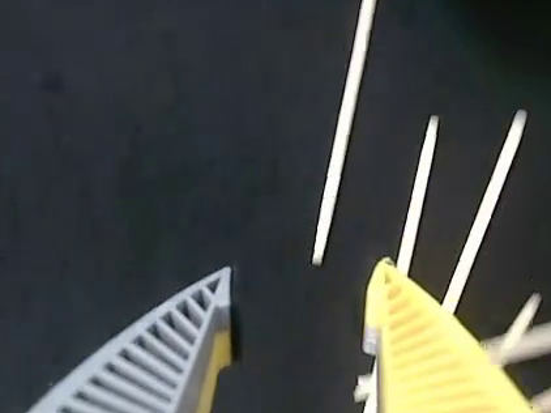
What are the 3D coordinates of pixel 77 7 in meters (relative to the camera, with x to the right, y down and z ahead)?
(-0.113, -0.114, 0.335)

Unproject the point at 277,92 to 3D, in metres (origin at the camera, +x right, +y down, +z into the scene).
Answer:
(0.001, -0.059, 0.306)

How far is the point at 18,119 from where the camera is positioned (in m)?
0.309

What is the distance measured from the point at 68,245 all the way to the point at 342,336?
0.443 ft

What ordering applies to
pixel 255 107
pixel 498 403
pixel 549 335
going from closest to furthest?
pixel 498 403 < pixel 549 335 < pixel 255 107

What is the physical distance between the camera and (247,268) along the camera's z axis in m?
0.272

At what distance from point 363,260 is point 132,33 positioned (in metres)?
0.179

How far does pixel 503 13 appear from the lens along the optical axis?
12.41 inches

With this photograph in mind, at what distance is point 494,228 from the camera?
0.271 meters

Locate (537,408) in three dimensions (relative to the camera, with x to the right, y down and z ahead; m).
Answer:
(0.104, 0.080, 0.241)

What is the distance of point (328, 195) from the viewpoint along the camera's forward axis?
0.928 ft

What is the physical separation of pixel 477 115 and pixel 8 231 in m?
0.236

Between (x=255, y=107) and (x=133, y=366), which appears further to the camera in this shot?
(x=255, y=107)

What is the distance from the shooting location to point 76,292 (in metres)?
0.273

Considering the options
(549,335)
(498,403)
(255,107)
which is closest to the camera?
(498,403)

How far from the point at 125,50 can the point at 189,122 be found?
0.195 feet

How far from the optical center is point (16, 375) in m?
0.260

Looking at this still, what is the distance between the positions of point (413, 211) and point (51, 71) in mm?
205

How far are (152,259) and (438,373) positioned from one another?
0.197m

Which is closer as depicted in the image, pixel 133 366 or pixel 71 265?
pixel 133 366

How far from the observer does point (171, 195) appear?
289mm

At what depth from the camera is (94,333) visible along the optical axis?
26.5 centimetres

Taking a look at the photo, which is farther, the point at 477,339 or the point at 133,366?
the point at 477,339
